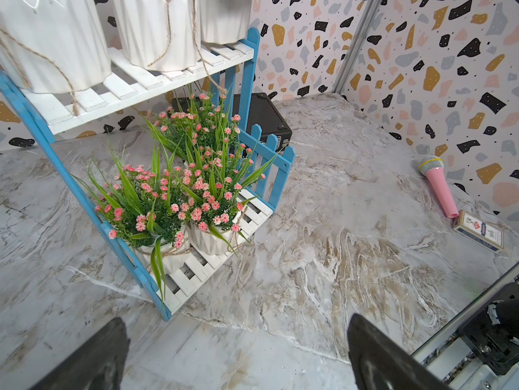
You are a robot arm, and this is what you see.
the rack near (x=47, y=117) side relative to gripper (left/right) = left
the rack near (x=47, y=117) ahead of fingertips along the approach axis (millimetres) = 129
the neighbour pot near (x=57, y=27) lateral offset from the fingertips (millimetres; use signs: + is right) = -140
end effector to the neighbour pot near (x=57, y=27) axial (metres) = 0.148
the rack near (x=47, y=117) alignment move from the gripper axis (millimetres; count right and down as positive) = [-158, -65]
